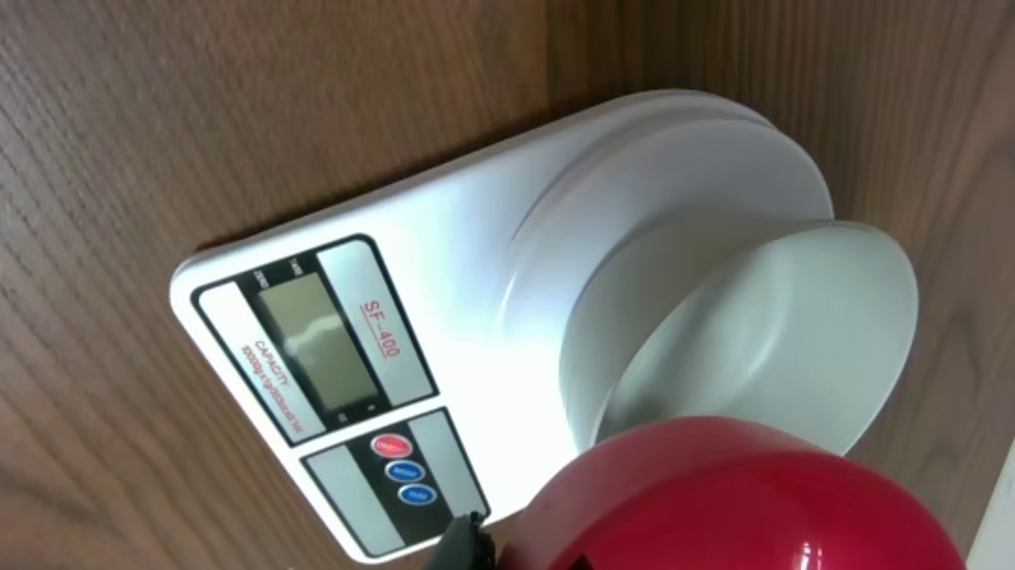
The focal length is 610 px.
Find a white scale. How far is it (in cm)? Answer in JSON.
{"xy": [610, 280], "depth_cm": 18.3}
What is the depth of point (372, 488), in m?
0.235
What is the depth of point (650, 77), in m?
0.208
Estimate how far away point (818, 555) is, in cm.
10.3
